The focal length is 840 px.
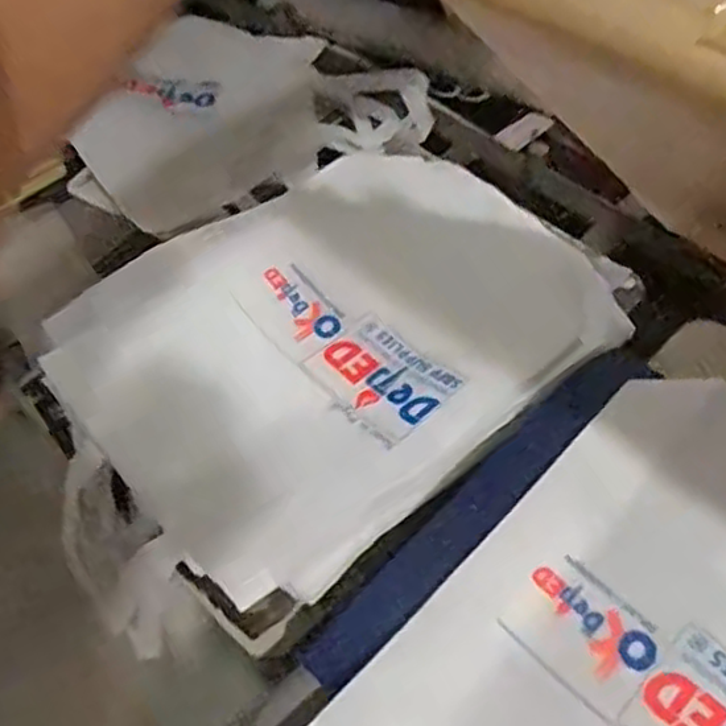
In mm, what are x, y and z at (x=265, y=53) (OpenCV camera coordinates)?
(-120, -383, 1034)

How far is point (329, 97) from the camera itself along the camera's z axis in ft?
3.421

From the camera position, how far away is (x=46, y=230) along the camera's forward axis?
94.4 cm

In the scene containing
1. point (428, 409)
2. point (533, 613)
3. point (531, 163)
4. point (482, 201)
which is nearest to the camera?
point (533, 613)

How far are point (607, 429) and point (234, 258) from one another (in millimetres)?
365

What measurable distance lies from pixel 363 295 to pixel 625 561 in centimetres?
33.3

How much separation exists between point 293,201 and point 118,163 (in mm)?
339

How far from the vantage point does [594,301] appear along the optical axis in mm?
753

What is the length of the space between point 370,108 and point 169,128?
0.253m

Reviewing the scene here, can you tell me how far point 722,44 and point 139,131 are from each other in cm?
92.4

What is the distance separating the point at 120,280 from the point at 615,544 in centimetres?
46.7

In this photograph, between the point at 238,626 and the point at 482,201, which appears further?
the point at 482,201

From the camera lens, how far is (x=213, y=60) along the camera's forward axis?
3.327 ft

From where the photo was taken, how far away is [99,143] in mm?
1012

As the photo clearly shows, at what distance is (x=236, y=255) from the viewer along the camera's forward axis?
2.533ft

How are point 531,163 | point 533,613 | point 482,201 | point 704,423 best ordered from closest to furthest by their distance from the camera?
1. point 533,613
2. point 704,423
3. point 482,201
4. point 531,163

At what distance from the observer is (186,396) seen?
69.8 cm

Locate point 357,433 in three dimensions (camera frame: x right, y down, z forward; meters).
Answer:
(-0.005, 0.057, 0.688)

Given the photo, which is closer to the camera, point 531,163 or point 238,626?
point 238,626

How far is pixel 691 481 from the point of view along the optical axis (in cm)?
60.6

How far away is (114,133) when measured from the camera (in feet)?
3.358

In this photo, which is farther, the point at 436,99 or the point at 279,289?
the point at 436,99

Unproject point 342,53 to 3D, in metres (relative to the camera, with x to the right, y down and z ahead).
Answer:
(-0.026, -0.397, 1.071)
